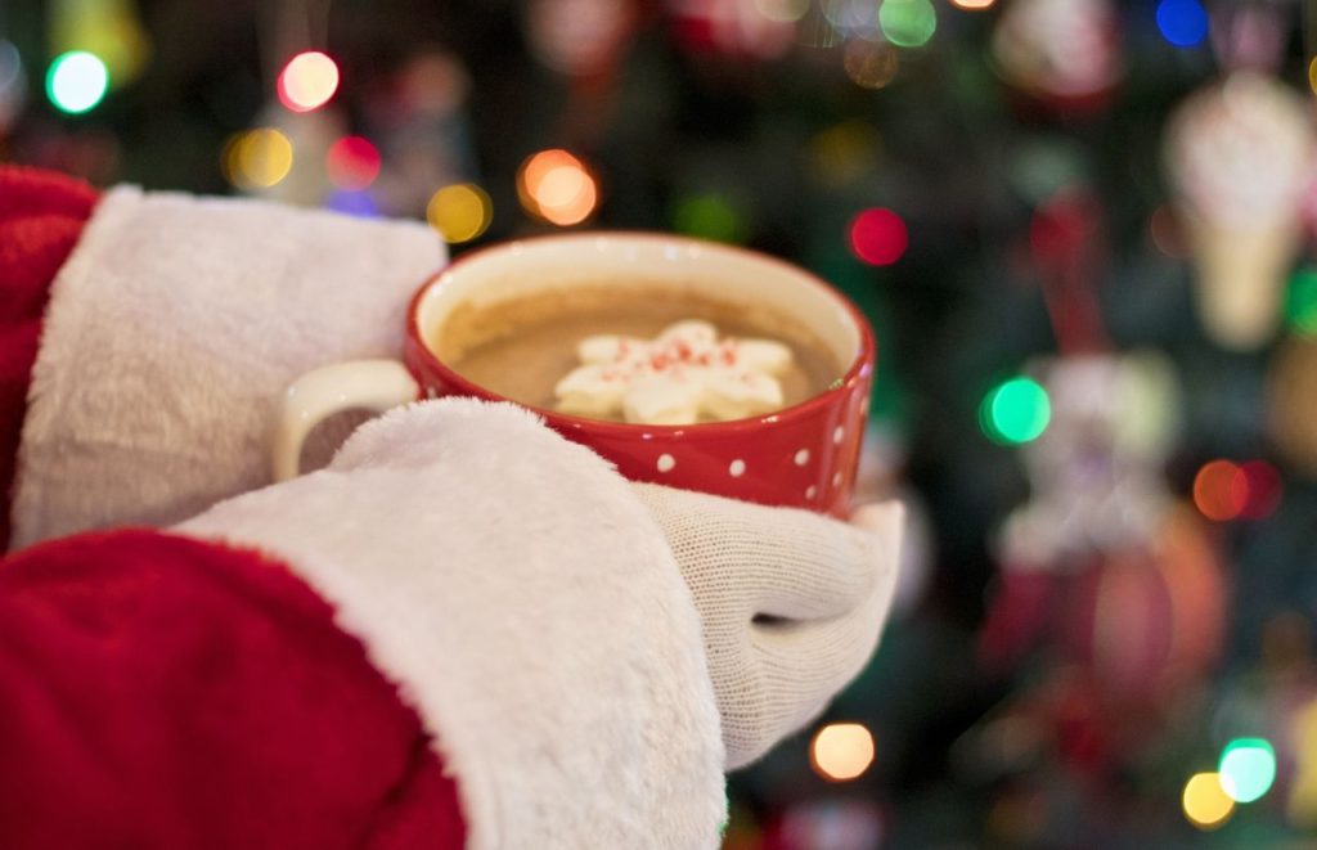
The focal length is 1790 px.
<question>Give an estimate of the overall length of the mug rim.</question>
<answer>0.110m end to end.</answer>
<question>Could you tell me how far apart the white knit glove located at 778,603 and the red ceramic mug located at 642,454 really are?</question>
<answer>It's about 0.049m.</answer>
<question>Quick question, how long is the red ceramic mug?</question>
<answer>That's around 0.136m.</answer>
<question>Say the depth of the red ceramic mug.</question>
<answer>I'd estimate 0.401m.</answer>
